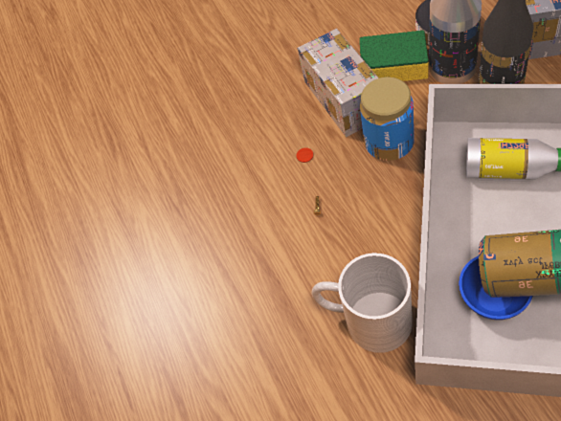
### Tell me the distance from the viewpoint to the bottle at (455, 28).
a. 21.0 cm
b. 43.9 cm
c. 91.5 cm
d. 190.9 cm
c

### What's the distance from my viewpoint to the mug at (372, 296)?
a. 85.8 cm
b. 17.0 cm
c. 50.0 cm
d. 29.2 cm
a

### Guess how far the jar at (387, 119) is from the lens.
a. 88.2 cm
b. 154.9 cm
a

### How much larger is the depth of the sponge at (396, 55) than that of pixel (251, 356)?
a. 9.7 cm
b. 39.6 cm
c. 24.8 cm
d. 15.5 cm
d

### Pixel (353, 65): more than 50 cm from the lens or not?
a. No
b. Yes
b

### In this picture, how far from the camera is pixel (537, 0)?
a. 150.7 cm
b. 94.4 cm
b

